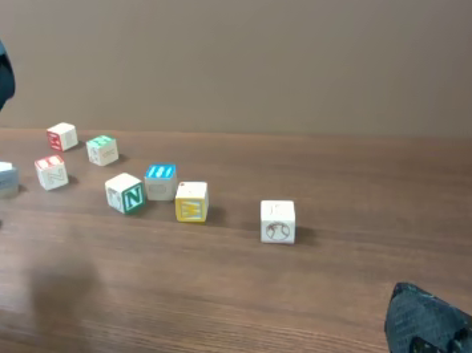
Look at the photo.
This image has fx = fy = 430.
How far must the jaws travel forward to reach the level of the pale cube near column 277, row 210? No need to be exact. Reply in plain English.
10 in from the fingertips.
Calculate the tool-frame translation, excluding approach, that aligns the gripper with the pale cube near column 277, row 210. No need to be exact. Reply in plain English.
Move 3 in right and 6 in down.
